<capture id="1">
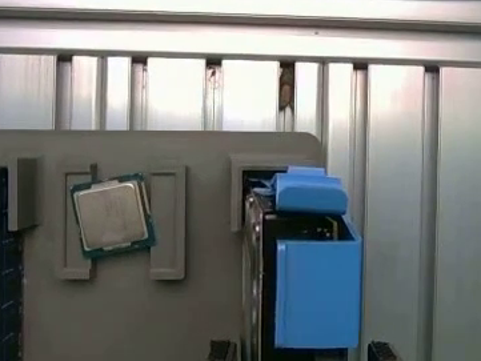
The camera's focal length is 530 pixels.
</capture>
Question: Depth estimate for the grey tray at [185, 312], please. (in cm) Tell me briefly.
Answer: 28.3 cm or so.

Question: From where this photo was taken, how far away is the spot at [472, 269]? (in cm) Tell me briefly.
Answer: Depth: 28.7 cm.

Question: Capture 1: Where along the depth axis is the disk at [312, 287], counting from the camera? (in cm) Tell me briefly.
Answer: Maybe 12.8 cm.

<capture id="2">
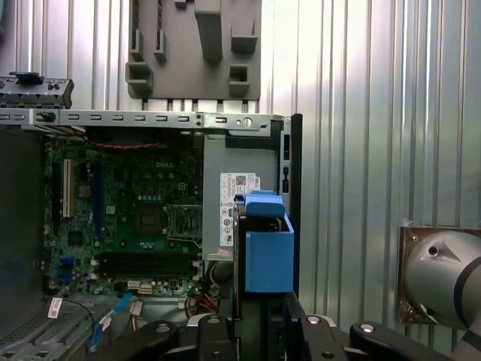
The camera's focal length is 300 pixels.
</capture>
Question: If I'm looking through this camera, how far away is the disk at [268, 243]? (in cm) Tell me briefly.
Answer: Approximately 12.5 cm.

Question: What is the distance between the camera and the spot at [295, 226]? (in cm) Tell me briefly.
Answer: It's 30.7 cm away.

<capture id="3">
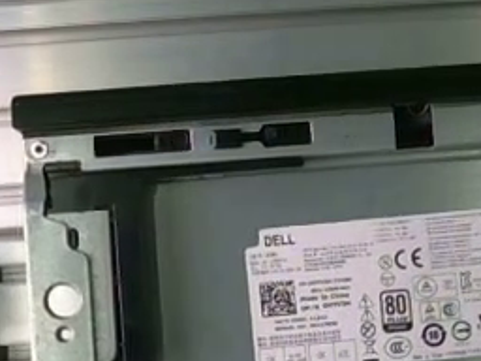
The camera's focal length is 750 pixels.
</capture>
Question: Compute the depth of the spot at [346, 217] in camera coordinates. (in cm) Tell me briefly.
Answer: Somewhere near 21.7 cm.

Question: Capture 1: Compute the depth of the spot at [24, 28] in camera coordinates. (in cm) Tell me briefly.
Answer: Depth: 28.6 cm.

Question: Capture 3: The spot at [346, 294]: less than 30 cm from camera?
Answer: Yes.

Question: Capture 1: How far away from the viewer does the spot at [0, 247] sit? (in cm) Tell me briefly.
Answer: Roughly 25.7 cm.

